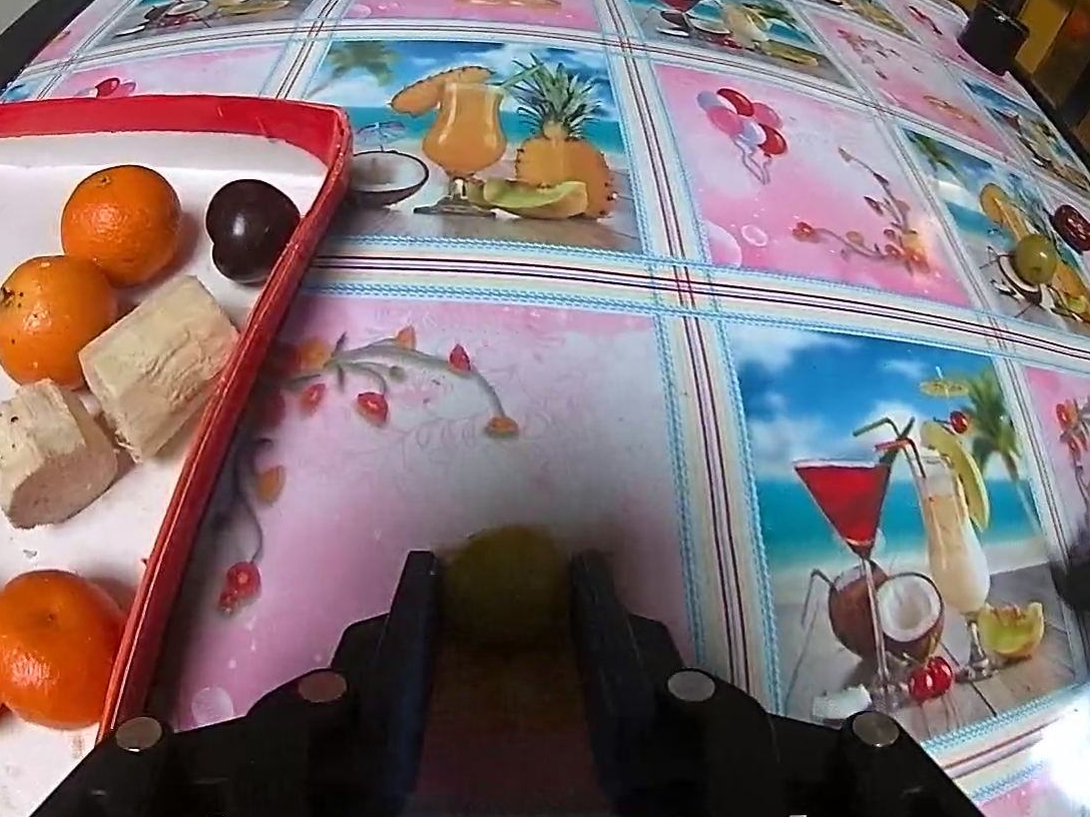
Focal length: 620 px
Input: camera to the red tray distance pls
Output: around 122 mm
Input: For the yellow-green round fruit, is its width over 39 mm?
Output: no
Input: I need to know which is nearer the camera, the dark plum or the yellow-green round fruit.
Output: the yellow-green round fruit
